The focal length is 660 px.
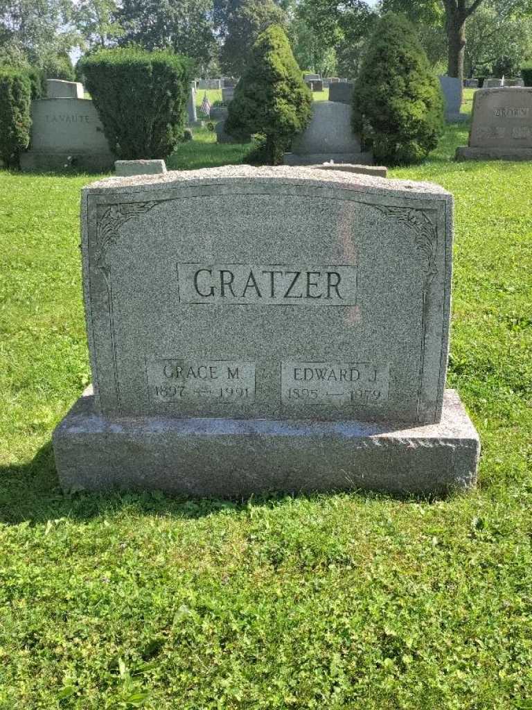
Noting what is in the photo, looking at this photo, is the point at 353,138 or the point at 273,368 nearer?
the point at 273,368

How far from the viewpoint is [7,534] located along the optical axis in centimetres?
315

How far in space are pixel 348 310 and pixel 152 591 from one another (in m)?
1.59

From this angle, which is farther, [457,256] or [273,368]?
[457,256]

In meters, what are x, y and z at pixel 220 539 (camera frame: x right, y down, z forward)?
(-0.21, 0.86, 3.08)

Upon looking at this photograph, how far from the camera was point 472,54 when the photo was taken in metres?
43.9

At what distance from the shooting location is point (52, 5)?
58844 mm

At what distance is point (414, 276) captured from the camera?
3.18m

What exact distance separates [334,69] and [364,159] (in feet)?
168

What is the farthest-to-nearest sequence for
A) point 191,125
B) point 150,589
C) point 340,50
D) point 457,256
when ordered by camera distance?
point 340,50, point 191,125, point 457,256, point 150,589

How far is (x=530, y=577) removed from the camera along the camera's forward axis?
9.05ft

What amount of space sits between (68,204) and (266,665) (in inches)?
346

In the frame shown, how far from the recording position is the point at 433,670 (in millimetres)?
2393

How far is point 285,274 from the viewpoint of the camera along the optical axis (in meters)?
3.22

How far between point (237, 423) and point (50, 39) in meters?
62.5

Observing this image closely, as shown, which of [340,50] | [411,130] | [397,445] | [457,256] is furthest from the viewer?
[340,50]

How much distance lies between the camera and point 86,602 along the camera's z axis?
8.91 feet

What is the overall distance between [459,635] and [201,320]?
1839mm

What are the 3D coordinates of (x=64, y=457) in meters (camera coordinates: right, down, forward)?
(-1.07, 0.54, 3.46)

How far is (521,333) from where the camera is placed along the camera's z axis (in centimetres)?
512

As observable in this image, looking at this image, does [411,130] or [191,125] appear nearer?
[411,130]

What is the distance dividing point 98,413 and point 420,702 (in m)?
2.12

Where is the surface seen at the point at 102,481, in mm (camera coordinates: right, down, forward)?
(-876, 679, 3518)
